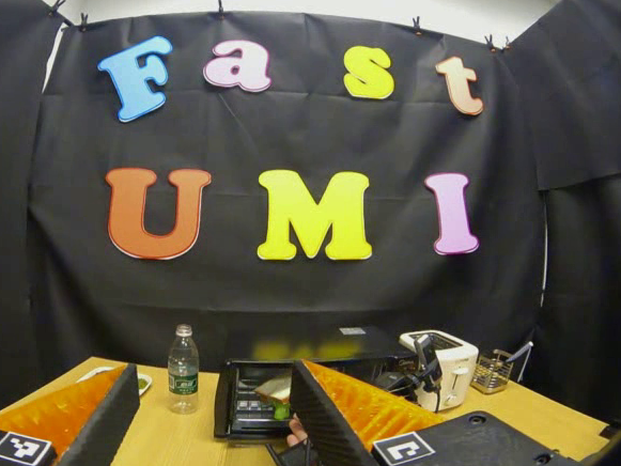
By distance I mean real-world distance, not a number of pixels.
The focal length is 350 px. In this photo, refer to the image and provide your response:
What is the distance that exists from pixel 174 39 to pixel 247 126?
485 millimetres

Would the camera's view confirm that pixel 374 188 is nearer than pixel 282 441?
No

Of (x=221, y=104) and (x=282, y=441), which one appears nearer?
(x=282, y=441)

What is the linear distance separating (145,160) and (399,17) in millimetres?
1210

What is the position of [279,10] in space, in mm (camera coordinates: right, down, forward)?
(-55, -1002, 1095)

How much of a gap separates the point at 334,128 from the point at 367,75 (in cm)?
27.6

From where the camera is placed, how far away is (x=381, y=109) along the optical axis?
1063 mm

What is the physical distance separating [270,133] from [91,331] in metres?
0.880

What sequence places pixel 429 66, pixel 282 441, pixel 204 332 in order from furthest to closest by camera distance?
pixel 429 66 > pixel 204 332 > pixel 282 441

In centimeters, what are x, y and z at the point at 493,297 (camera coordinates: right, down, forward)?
(62.3, 23.9, 100.5)

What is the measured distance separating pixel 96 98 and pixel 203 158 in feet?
1.473

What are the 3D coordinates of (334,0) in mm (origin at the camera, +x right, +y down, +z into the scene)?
(181, -1087, 1129)

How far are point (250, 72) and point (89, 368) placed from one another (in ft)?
3.647

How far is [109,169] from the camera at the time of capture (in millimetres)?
866

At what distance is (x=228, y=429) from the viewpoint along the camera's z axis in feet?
1.570

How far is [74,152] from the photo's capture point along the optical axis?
2.714ft

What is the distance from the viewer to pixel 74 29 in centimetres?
83.4

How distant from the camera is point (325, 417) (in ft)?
0.349

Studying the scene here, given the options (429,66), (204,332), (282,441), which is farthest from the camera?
(429,66)

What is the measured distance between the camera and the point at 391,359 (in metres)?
0.515

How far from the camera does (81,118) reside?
842 millimetres

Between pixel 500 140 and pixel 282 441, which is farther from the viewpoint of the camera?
pixel 500 140

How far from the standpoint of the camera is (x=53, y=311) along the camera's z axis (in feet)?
2.574
